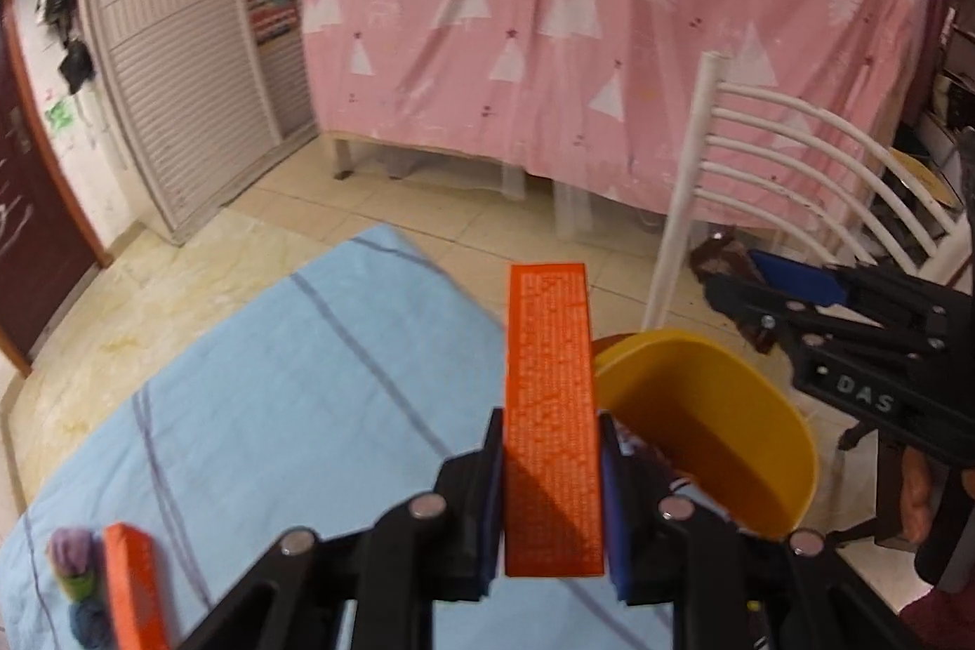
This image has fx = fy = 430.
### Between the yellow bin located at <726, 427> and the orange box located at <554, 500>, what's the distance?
38.7 centimetres

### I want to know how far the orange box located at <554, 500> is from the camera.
9.5 centimetres

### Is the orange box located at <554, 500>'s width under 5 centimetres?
yep

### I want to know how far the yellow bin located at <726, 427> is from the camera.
42.8 centimetres

